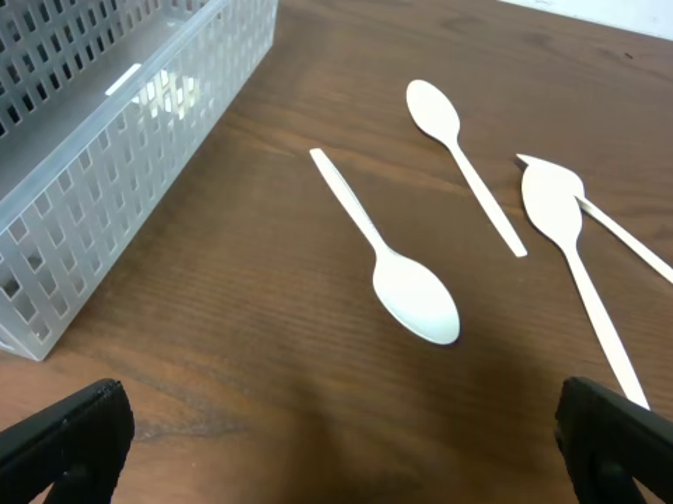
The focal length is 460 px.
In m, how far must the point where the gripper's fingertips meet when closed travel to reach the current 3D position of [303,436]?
0.120

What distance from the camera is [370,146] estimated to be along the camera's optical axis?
33.2 cm

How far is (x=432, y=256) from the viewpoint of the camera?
0.275 m

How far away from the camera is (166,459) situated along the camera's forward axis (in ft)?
0.626

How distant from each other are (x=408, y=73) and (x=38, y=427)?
1.288 ft

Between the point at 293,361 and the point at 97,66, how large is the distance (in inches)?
10.80

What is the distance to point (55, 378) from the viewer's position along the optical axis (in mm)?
205

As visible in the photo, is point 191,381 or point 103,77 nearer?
point 191,381

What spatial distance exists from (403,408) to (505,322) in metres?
0.080

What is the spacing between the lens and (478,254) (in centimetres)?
28.1

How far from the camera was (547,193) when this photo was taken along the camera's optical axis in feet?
1.057

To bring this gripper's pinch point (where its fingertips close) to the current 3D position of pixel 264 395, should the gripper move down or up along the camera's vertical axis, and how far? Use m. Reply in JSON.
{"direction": "down", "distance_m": 0.033}

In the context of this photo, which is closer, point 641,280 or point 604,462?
point 604,462

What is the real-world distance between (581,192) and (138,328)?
0.305m

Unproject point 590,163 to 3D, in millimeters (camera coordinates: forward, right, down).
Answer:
(352, 198, -69)

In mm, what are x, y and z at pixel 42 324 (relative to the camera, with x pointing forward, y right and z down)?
(195, -127, 31)

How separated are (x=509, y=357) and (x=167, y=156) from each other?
220 mm

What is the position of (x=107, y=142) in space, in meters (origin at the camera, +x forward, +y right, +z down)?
(0.192, -0.097, -0.047)

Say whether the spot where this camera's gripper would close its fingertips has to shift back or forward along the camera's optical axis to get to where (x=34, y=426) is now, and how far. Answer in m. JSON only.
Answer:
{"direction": "back", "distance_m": 0.023}

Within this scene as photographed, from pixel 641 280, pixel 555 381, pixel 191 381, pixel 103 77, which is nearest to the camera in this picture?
pixel 191 381

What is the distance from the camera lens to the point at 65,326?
216mm

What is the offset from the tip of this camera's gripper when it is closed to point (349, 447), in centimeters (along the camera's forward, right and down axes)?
(10.8, 0.6, 5.3)

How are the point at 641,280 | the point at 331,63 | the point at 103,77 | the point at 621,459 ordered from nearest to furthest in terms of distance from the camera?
1. the point at 621,459
2. the point at 641,280
3. the point at 103,77
4. the point at 331,63

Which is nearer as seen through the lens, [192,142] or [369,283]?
[369,283]

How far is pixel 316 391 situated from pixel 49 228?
133 mm

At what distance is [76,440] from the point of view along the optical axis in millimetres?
79

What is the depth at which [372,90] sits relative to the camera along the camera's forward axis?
37.7 cm
